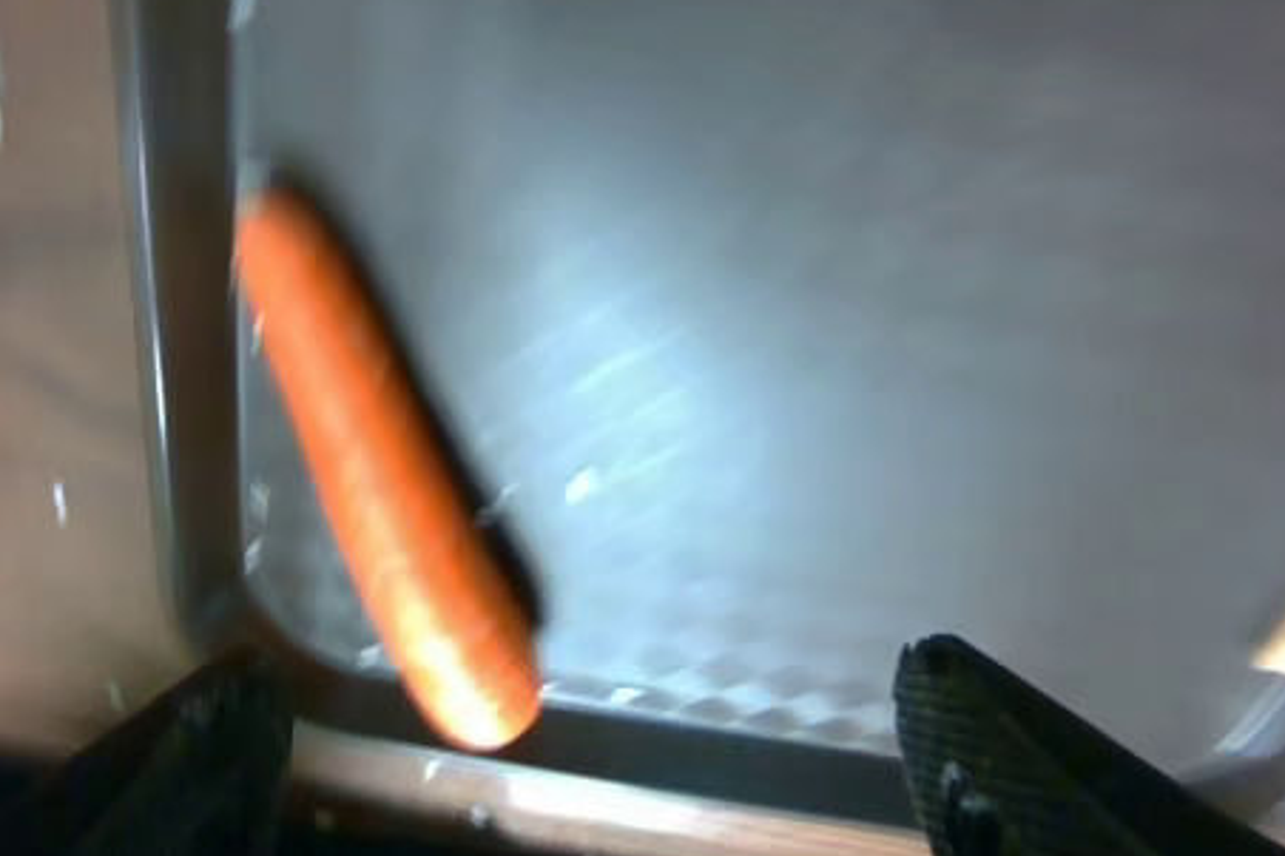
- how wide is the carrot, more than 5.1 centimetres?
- nope
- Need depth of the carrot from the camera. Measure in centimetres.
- That's 21.1 centimetres.
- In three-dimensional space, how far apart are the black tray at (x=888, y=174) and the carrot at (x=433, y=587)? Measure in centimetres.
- roughly 13.2 centimetres
